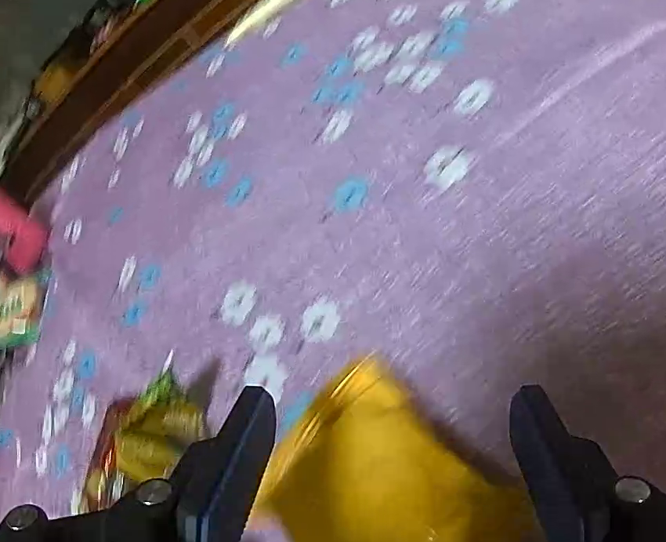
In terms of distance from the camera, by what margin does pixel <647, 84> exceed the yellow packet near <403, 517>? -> 2.4 cm
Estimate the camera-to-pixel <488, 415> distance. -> 12.7 cm
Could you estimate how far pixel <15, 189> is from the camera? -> 125.9 cm
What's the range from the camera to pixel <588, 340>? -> 11.8 cm
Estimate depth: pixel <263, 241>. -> 24.0 cm
